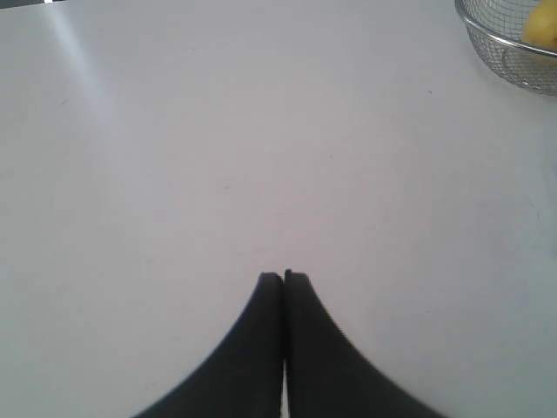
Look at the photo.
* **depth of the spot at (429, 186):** 30.6 centimeters
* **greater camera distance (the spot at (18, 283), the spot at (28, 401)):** The spot at (18, 283)
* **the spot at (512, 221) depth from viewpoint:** 27.6 centimeters
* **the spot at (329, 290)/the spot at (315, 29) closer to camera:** The spot at (329, 290)
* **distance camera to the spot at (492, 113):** 35.9 centimeters
